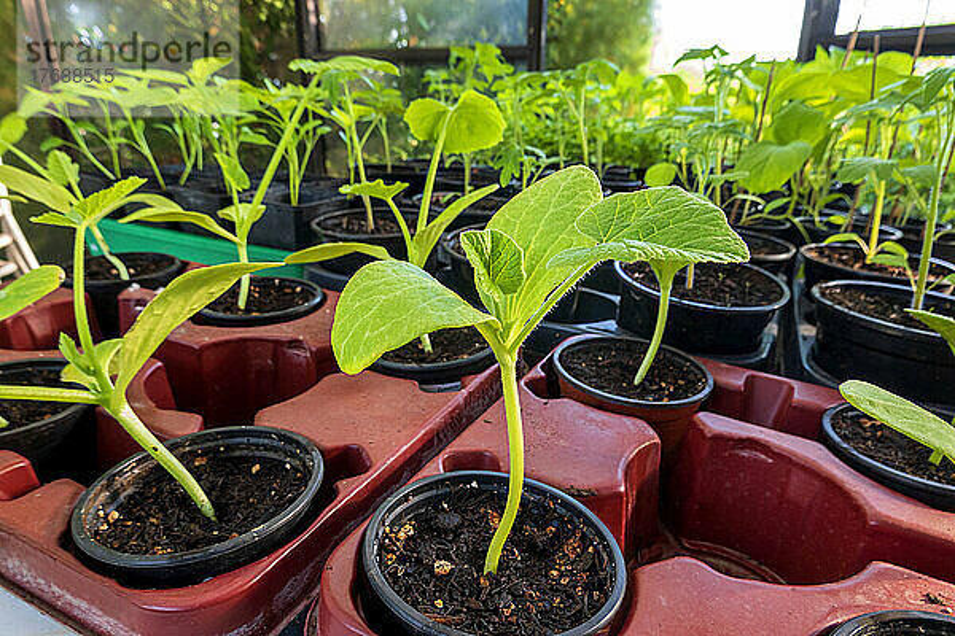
> how long is the pot rim @ (201,552) actually, not in the image
No need to be exact. Reply in plain English.
About 0.09 m, I think.
> How much distance lies between the plant stem @ (514,461) and the round black pot @ (210,554), point to point? No need to be exact. Reply in plain English.
Around 0.11 m, point to point.
> how big is the round black pot @ (210,554) lengthwise
No need to be exact. Reply in plain English.
Estimated 0.10 m.
> Estimate depth: the round black pot @ (210,554). No need to be exact. Reply in plain English.
Around 0.23 m.
